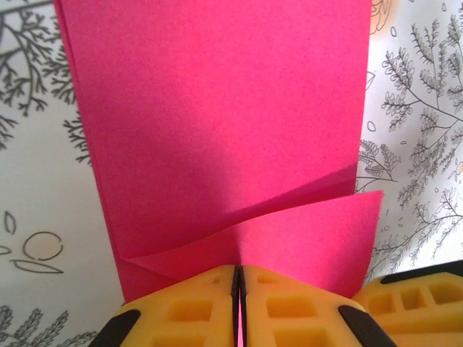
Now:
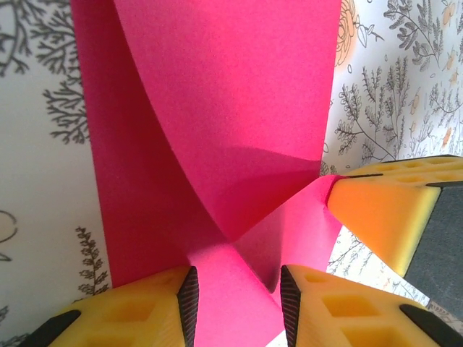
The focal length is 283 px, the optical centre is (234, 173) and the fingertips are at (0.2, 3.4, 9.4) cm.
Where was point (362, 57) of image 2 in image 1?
[409, 14]
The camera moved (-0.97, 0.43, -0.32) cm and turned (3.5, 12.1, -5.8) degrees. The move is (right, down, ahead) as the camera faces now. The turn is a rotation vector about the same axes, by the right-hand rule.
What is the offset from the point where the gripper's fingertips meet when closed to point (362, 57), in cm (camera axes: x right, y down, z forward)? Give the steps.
Match in image 1: (409, 14)
Lens distortion: small
Corrected for the turn = (409, 14) rotated by (-3.5, -12.1, 5.8) degrees = (343, 64)
Disparity in x = 343 - 362 = -19 px
Pixels from centre = 343 - 234 = 109 px
Depth = (focal length × move right - pixels from centre × move ahead) / disparity = (283 × (-0.97) - 109 × (-0.32)) / (-19) = (-274.51 - (-34.88)) / (-19) = -239.63 / (-19) = 12.6 cm
Right of the camera ≈ 5.8 cm
Down from the camera ≈ -5.3 cm
From the fingertips = (right, down, depth) - fingertips = (5.8, -5.3, 12.6) - (0.2, 3.4, 9.4) = (5.6, -8.7, 3.2) cm
Between the fingers? no
